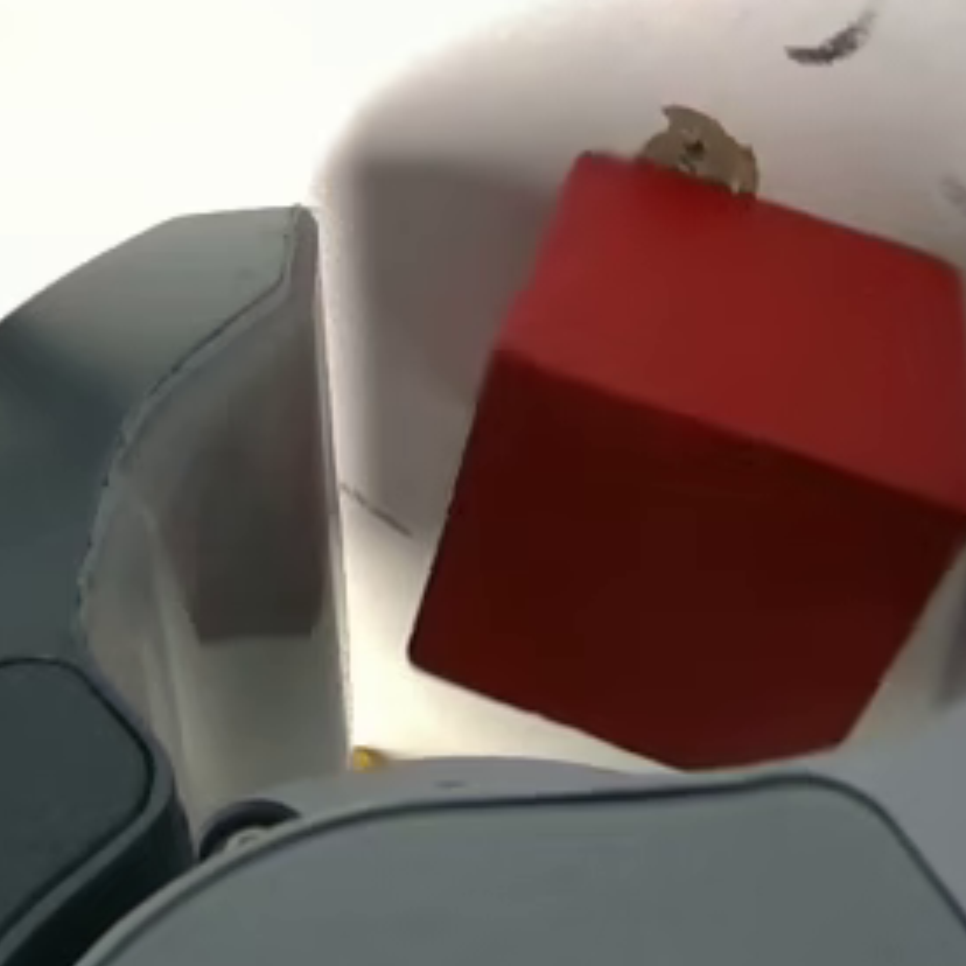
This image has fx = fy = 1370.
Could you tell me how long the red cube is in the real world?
Roughly 5.4 centimeters at its longest.
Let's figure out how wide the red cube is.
I'd put it at 3.8 centimeters.
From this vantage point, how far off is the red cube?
It's about 10.7 centimeters away.
